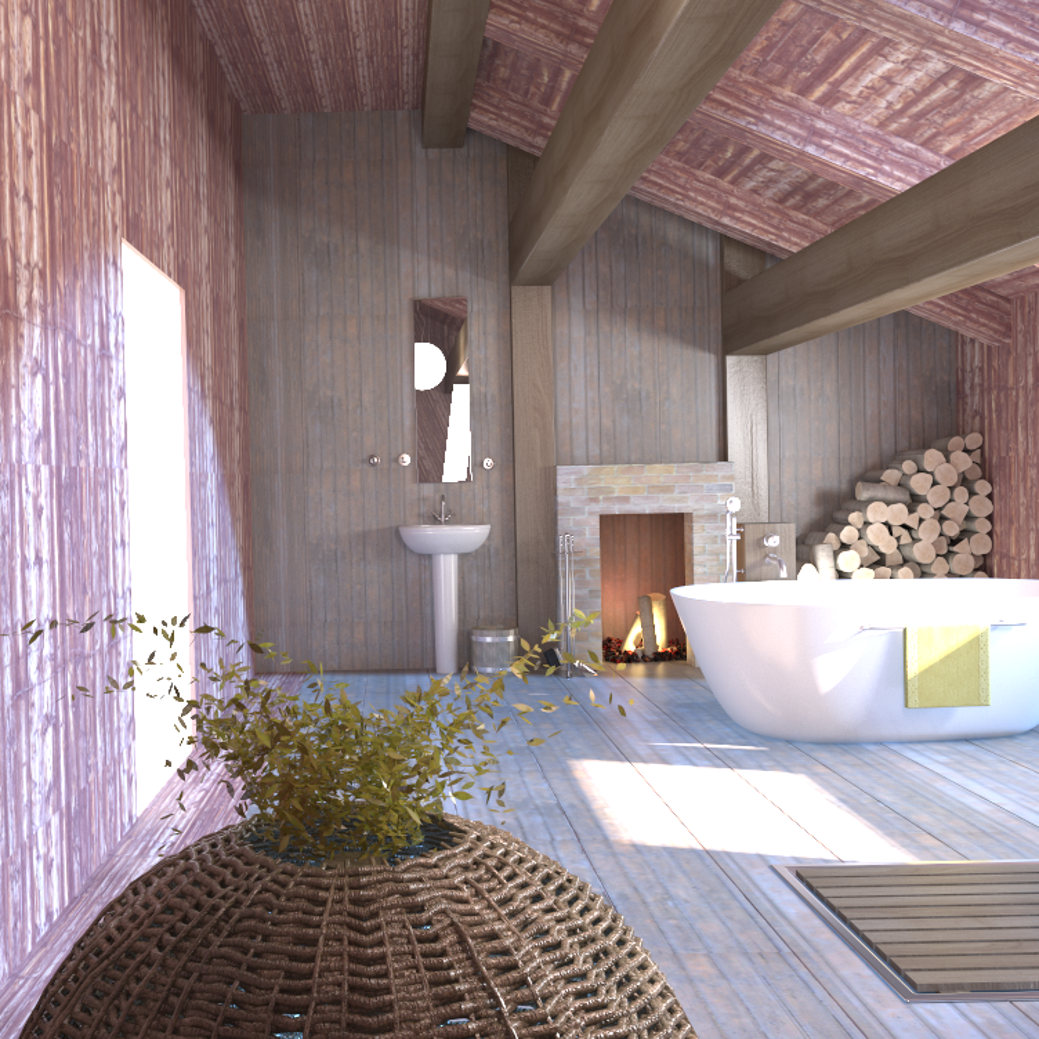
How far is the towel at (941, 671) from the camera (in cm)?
524.1
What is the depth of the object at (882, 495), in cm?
758.0
